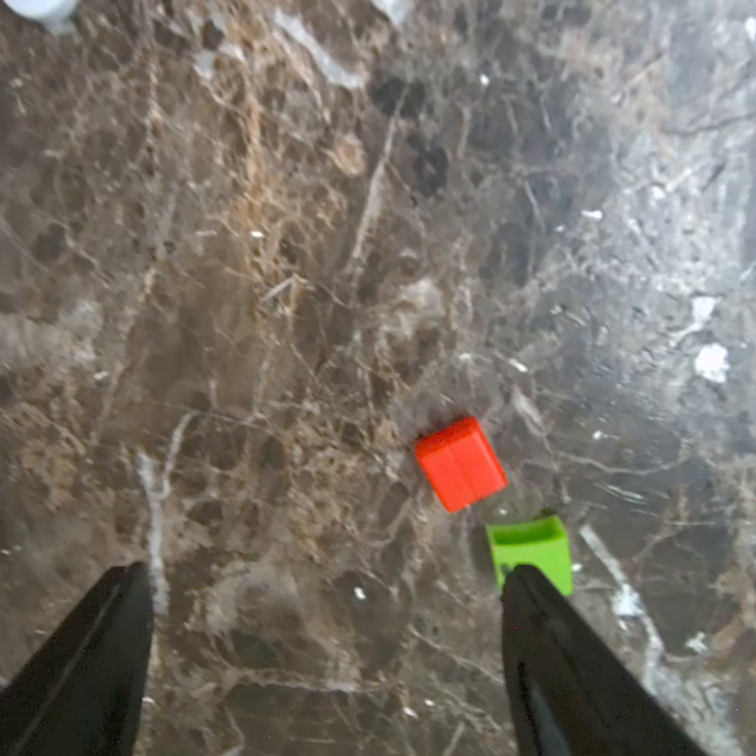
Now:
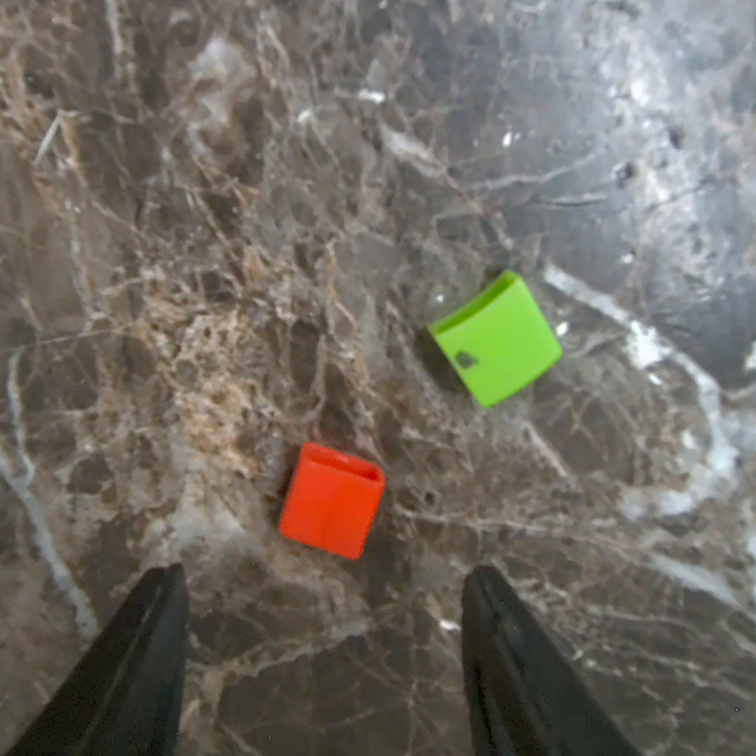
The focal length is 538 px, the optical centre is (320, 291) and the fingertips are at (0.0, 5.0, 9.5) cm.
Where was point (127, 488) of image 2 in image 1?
[228, 532]
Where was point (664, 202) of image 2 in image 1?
[682, 521]
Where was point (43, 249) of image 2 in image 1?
[241, 357]
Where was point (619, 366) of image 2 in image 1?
[603, 607]
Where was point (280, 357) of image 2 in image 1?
[375, 499]
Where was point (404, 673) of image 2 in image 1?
[365, 728]
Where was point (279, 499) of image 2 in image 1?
[331, 585]
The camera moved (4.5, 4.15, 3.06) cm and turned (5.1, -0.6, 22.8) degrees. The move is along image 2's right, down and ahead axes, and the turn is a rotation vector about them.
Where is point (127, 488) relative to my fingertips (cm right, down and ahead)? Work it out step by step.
Same point in image 1: (228, 532)
Lens distortion: small
With the camera's turn undone = (228, 532) rotated by (-5.1, 0.6, -22.8) degrees = (344, 608)
Parallax in x = 344 − 127 = 217 px
Pixels from centre = 344 − 320 = 24 px
Depth = (focal length × move right − pixels from centre × move ahead) / parallax = (538 × 4.5 − 24 × 3.06) / 217 = (2421 − 73.44) / 217 = 2347.56 / 217 = 10.8 cm
Right of the camera ≈ -3.9 cm
Down from the camera ≈ 3.7 cm
From the fingertips = (right, down, depth) − fingertips = (-3.9, 3.7, 10.8) − (0.0, 5.0, 9.5) = (-3.9, -1.3, 1.3) cm
Would closing now pinch that exact spot? no
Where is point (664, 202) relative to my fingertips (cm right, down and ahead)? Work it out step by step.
Same point in image 1: (682, 521)
Lens distortion: small, but non-square pixels can throw off triangulation
Depth by eye ≈ 10.1 cm
Right of the camera = (x − centre x) × depth / focal length = (664 − 320) × 10.1 / 538 = 6.5 cm
Down from the camera = (y − centre y) × depth / focal length = (202 − 291) × 10.1 / 538 = -1.7 cm
From the fingertips = (right, down, depth) − fingertips = (6.5, -1.7, 10.1) − (0.0, 5.0, 9.5) = (6.5, -6.7, 0.6) cm
Would closing now pinch that exact spot? no
